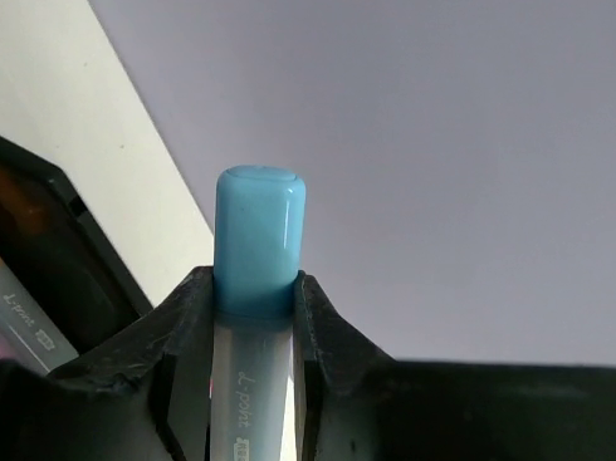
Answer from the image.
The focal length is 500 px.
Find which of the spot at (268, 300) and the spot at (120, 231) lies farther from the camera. spot at (120, 231)
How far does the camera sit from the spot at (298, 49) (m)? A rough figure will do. 0.28
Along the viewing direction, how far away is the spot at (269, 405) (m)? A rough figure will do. 0.15
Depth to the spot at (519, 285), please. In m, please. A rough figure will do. 0.32
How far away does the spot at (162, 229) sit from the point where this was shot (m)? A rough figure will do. 0.35
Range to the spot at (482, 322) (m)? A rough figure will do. 0.35
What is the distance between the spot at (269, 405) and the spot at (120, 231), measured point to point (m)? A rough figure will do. 0.21
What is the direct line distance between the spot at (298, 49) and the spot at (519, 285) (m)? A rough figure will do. 0.20
